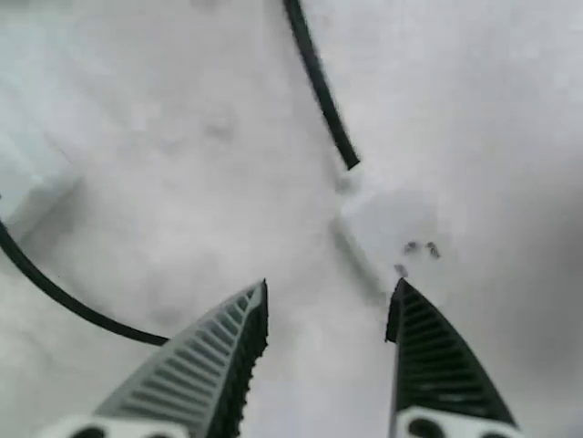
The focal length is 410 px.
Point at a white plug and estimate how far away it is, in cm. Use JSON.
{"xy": [389, 228], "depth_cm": 14.5}
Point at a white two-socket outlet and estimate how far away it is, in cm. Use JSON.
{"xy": [37, 173], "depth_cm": 12.7}
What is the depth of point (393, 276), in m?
0.15
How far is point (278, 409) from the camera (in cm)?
17.3
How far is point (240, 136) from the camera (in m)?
0.13
